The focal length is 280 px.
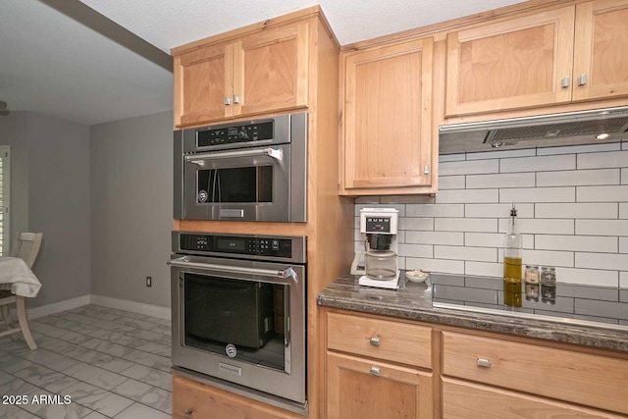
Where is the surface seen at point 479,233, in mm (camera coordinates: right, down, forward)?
(975, 139, 1621)

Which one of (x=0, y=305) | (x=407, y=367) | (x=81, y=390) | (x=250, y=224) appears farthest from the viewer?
(x=0, y=305)

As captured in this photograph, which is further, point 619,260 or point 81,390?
point 81,390

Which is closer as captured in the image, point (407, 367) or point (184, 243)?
point (407, 367)

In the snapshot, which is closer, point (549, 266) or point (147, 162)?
point (549, 266)

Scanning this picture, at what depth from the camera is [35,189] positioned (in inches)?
125

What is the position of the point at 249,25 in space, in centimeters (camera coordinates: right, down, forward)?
(-32, -92, 138)

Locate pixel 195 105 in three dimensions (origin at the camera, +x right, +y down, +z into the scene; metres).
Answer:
(-0.65, -0.58, 1.52)

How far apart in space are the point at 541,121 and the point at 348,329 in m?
1.23

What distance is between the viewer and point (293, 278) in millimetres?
1248

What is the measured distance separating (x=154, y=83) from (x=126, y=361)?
2425mm

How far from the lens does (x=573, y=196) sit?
57.4 inches

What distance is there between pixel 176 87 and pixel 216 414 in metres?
1.79

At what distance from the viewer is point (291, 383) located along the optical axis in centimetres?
126

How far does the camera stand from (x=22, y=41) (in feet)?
5.80

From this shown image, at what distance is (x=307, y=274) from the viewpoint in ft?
4.17

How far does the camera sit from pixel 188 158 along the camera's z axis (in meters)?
1.45

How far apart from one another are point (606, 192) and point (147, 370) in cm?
326

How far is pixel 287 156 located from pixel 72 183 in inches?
147

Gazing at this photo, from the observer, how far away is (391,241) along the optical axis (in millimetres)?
1525

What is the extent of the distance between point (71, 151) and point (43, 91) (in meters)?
1.14

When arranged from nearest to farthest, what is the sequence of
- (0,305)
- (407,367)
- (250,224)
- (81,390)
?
(407,367) < (250,224) < (81,390) < (0,305)

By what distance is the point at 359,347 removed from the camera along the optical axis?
1.22 metres
